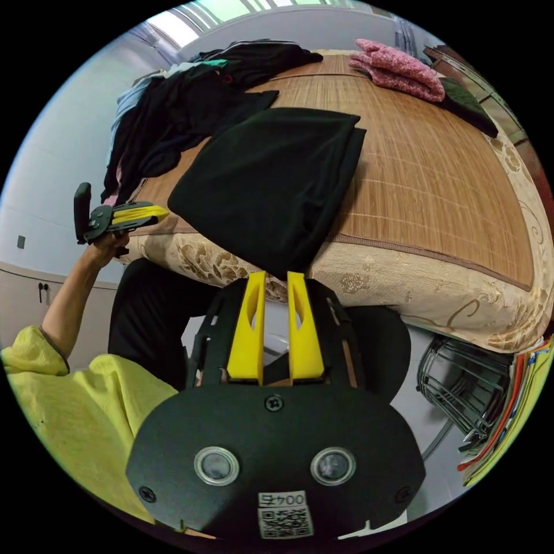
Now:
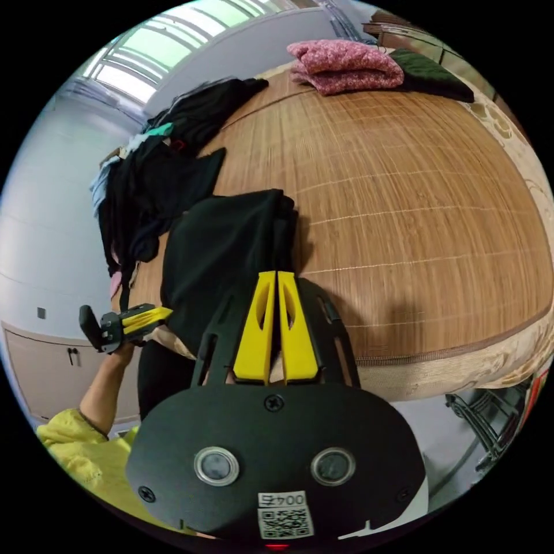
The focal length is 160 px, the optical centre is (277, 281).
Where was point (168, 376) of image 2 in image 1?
[154, 296]
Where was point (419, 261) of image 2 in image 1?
[436, 196]
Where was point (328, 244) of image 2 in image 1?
[376, 167]
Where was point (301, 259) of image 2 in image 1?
[355, 170]
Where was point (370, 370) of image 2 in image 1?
[409, 257]
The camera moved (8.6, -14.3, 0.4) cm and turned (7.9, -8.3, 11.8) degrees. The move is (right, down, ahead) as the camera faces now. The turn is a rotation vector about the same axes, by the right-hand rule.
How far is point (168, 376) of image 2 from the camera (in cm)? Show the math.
Same point in image 1: (154, 296)
Lens distortion: too large to triangulate
Estimated depth: about 37.5 cm
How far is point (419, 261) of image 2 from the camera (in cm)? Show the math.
Same point in image 1: (436, 196)
Lens distortion: too large to triangulate
Estimated depth: about 13.6 cm
